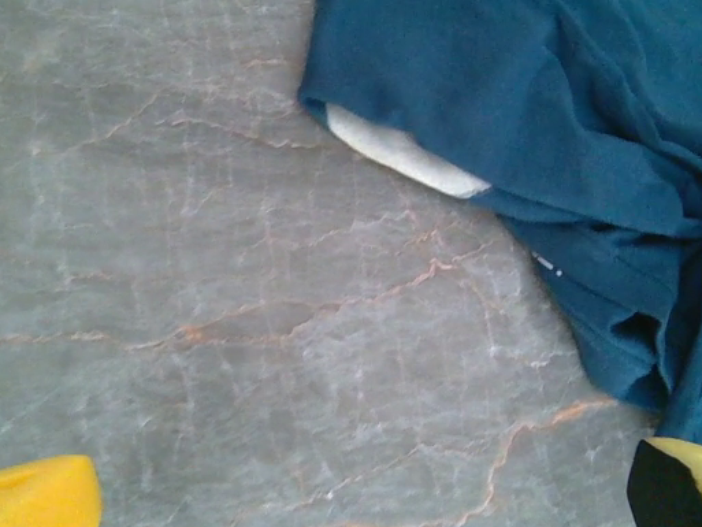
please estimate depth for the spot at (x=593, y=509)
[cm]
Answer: 27.7 cm from the camera.
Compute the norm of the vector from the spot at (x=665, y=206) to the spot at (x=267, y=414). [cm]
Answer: Approximately 22.1 cm.
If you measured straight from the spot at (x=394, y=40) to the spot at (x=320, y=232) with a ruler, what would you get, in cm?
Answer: Straight line: 9.9 cm.
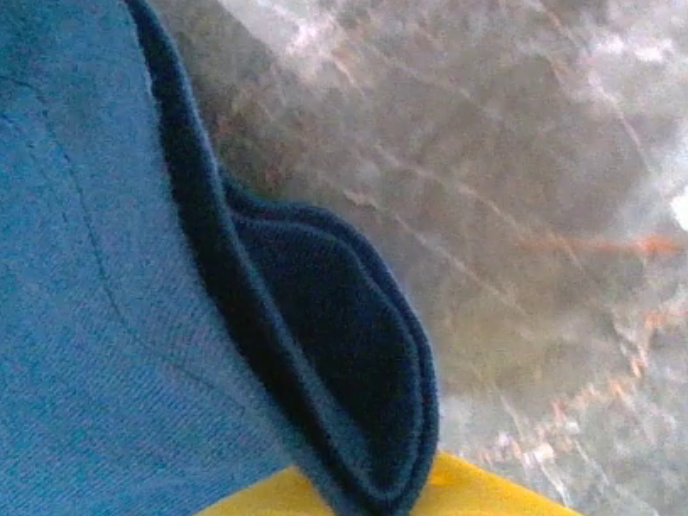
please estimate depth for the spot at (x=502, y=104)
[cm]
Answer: 8.3 cm from the camera.
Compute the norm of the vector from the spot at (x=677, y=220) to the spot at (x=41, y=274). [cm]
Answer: Approximately 9.2 cm.
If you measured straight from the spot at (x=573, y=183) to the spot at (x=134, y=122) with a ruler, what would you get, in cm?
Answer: Straight line: 5.9 cm.
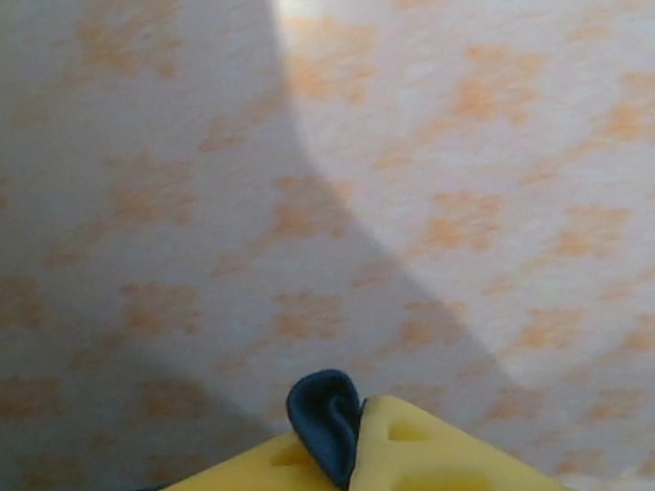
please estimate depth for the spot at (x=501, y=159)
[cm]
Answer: 38.1 cm from the camera.
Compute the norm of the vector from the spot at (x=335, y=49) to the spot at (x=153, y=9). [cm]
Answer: Approximately 8.7 cm.
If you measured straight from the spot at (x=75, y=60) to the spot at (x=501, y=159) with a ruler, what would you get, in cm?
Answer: Straight line: 23.4 cm.
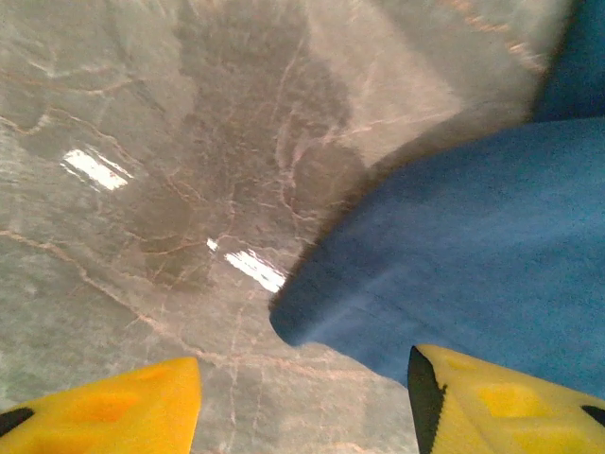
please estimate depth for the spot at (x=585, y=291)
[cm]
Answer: 12.5 cm from the camera.
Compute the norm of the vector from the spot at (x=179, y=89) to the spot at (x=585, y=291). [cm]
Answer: Approximately 14.2 cm.
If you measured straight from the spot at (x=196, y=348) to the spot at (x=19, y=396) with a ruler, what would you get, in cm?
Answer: Straight line: 5.9 cm.
